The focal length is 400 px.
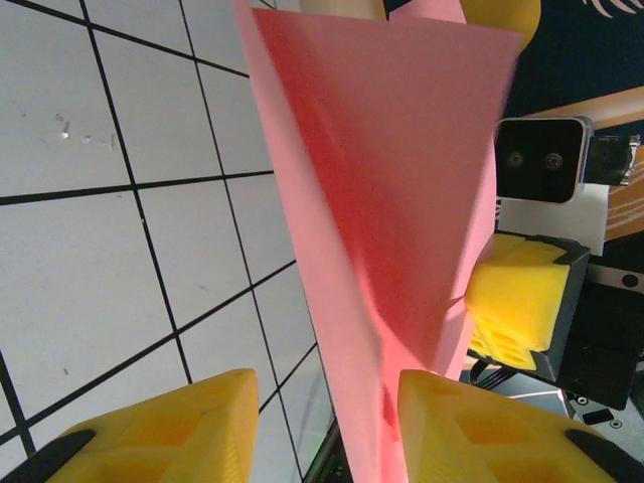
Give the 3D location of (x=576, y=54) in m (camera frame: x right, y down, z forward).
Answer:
(0.353, -0.261, 0.544)

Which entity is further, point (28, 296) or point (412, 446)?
point (28, 296)

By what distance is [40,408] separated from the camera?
0.183 metres

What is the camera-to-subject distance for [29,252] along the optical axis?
18.9 centimetres

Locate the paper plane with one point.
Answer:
(382, 201)

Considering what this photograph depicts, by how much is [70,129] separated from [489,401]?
24.1 centimetres

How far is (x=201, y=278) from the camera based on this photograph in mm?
298

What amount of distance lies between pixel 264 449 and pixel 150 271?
0.188 meters

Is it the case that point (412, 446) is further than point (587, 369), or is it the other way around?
point (587, 369)

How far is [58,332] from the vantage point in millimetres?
196

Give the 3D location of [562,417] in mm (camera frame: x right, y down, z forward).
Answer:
(42, 30, 68)

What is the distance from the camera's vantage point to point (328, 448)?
0.439 metres

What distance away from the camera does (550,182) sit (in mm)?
201

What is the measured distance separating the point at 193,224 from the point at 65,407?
145 millimetres

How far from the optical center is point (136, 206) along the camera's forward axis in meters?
0.251

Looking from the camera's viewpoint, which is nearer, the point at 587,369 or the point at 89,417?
the point at 587,369

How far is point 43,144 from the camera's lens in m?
0.203

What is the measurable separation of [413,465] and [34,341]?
0.606ft
